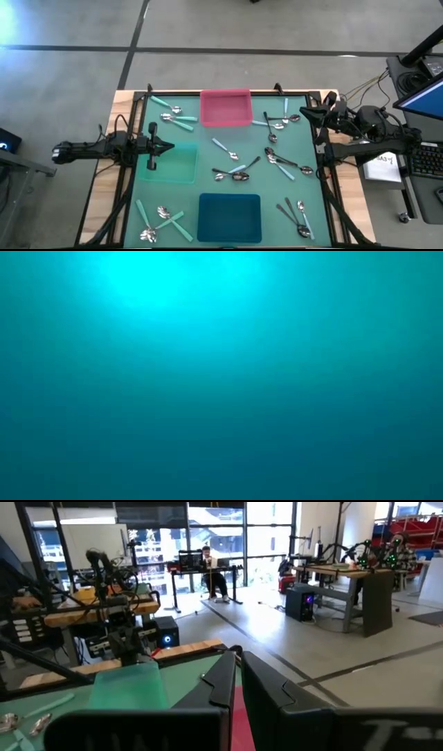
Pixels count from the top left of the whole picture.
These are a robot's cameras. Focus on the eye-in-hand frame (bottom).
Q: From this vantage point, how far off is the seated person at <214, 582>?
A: 3.091 m
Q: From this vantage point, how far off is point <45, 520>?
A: 2.295 m
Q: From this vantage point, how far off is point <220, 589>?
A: 3.152 m
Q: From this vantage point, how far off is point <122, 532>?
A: 2.358 m
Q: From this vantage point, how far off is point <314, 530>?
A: 3.372 m
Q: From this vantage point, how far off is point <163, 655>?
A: 0.769 m
